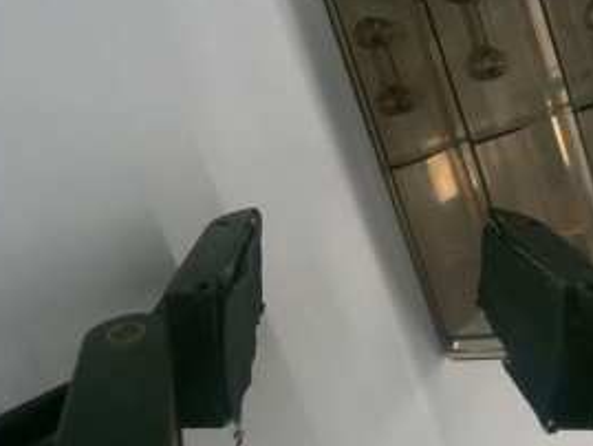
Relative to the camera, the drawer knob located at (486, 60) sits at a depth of 15.2 centimeters.
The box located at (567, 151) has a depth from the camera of 14.7 centimeters.
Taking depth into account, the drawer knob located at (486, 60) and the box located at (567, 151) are 3.9 centimeters apart.
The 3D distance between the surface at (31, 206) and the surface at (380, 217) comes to 11.8 centimeters.
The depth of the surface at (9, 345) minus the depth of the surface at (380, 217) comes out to -8.7 centimeters.
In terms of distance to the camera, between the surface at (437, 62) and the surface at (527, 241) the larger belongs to the surface at (437, 62).
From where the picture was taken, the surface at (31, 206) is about 10.1 centimeters away.
